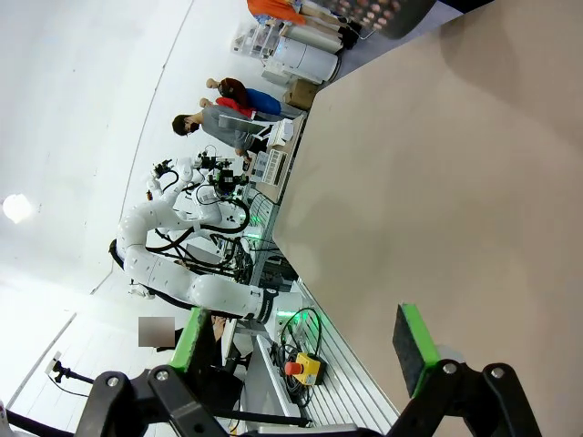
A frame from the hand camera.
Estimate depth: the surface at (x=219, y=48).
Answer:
approx. 411 centimeters
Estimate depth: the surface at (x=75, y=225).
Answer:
approx. 416 centimeters
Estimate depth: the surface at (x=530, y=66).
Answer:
approx. 29 centimeters
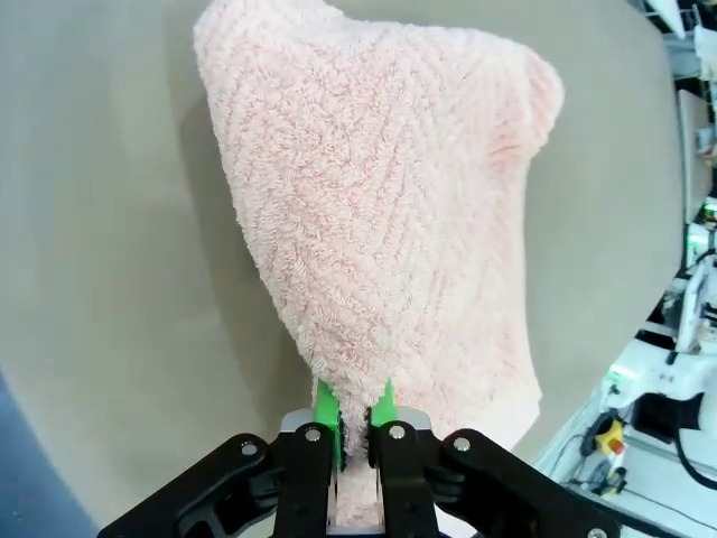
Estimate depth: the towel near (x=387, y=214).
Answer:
approx. 14 centimeters
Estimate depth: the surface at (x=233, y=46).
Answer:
approx. 11 centimeters
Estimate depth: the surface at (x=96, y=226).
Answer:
approx. 15 centimeters
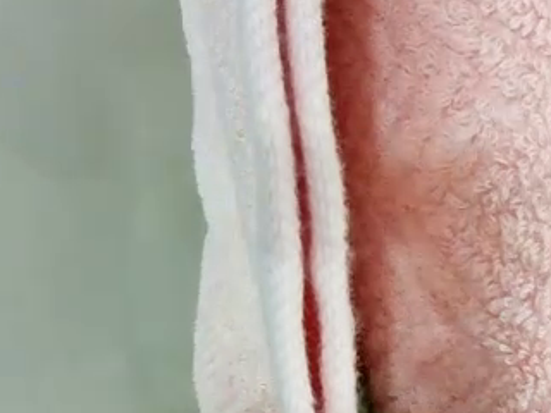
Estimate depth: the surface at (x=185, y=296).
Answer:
approx. 46 centimeters
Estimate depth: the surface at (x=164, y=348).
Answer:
approx. 47 centimeters
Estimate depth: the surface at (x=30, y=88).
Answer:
approx. 42 centimeters
